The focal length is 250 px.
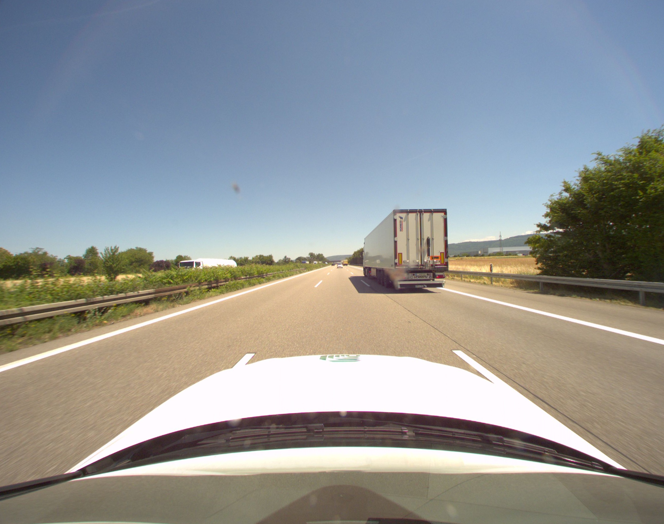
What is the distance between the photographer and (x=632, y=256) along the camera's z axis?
1080 centimetres

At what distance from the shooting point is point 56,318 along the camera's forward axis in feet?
18.9

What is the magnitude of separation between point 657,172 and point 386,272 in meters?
11.4

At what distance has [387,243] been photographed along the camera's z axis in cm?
1360

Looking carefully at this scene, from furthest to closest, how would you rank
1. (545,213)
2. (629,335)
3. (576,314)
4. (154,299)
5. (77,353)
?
(545,213)
(154,299)
(576,314)
(629,335)
(77,353)

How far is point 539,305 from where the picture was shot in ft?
26.8

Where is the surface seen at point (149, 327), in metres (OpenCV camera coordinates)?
(-4.59, 1.63, 6.09)

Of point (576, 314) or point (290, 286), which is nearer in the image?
point (576, 314)

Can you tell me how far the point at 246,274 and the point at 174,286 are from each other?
7.51 m

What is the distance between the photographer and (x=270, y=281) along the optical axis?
22.5m

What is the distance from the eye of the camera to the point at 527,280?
15.3m

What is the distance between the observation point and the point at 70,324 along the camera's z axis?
5.96m

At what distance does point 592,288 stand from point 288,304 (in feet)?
47.0

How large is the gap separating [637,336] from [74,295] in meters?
12.8

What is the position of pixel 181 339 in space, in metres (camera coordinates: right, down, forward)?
(-3.18, 1.59, 5.09)

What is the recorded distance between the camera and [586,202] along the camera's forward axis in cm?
1127

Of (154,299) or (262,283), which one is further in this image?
(262,283)

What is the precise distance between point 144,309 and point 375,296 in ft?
28.0

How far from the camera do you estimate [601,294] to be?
9977 mm

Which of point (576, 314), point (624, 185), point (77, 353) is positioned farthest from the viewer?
point (624, 185)

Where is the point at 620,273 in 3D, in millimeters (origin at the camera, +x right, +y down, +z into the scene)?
(12085, 563, 10582)

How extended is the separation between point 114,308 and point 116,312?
14 cm

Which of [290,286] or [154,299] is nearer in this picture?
[154,299]
